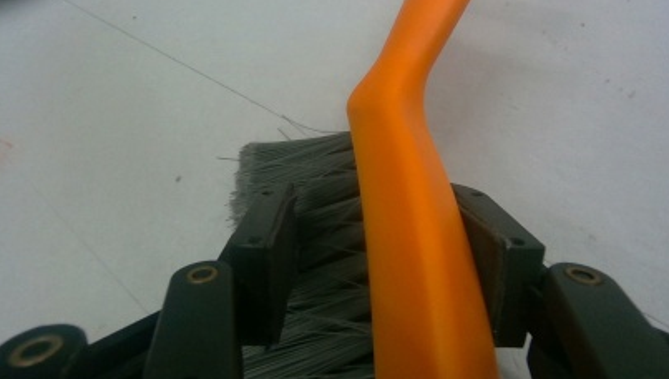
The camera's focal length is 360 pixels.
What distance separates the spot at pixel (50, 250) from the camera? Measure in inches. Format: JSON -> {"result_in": 6.1}
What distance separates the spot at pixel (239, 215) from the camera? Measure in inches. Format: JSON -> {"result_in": 5.5}
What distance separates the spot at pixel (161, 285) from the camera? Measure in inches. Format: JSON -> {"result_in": 5.4}
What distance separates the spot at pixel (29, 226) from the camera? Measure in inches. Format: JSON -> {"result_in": 6.4}
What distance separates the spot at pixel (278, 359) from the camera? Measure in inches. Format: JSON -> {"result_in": 3.8}
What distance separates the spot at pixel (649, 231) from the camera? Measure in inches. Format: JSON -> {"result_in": 4.3}
